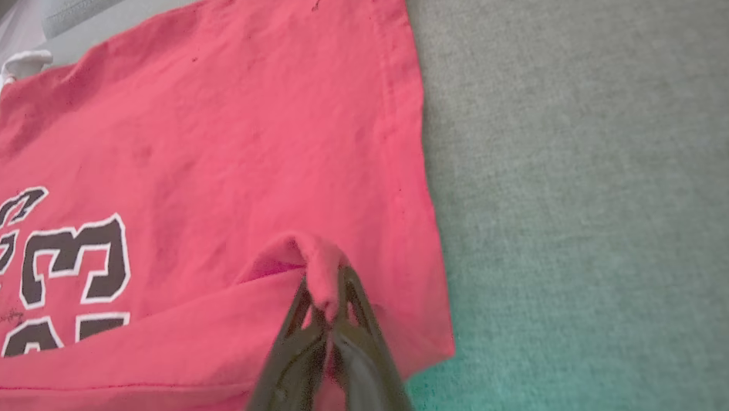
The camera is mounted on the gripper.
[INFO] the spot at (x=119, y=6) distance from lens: 32.4 cm
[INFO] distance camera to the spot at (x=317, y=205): 14.5 cm
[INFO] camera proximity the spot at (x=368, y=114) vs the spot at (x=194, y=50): the spot at (x=368, y=114)
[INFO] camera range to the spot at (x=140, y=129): 19.5 cm
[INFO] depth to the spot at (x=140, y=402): 11.1 cm
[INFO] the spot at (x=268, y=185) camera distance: 16.1 cm
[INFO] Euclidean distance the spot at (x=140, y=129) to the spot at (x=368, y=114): 12.4 cm
